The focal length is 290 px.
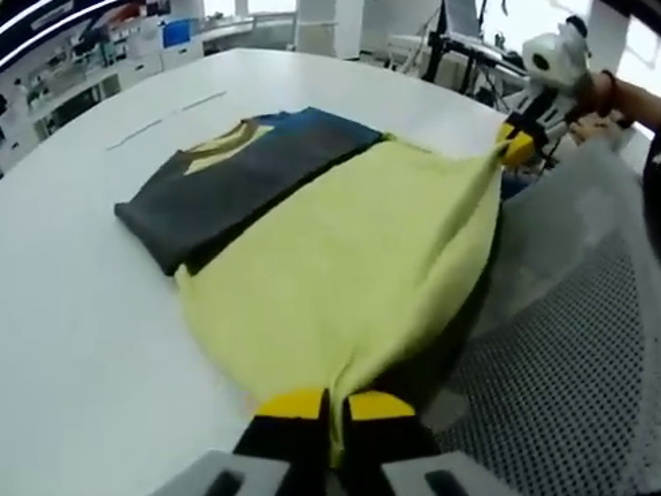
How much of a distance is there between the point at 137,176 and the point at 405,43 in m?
2.25

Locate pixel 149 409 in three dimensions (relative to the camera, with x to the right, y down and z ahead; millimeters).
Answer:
(-128, 110, 146)

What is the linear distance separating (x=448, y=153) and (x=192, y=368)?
1.341ft

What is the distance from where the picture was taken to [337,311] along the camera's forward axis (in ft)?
0.54

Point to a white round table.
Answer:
[35, 344]

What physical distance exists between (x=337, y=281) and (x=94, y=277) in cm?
24.8

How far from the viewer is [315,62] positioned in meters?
0.74

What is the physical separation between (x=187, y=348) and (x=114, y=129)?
595mm

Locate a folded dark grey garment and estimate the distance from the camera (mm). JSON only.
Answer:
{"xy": [230, 182], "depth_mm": 295}

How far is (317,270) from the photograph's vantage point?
191 millimetres

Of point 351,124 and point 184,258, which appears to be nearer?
point 184,258

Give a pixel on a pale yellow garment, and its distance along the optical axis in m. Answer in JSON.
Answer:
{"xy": [345, 261], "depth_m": 0.193}

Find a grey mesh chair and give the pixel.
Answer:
(573, 358)

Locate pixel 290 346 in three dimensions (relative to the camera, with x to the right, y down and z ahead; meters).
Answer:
(-0.022, 0.055, 0.152)

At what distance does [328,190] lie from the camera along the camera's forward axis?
26.8cm

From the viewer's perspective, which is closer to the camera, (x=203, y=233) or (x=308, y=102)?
(x=203, y=233)

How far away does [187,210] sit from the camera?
0.26m

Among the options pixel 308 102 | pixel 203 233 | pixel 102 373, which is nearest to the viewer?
pixel 102 373

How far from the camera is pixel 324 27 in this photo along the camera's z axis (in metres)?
2.90

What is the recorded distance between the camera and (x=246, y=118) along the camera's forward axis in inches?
16.40

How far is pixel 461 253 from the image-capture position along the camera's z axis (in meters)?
0.17
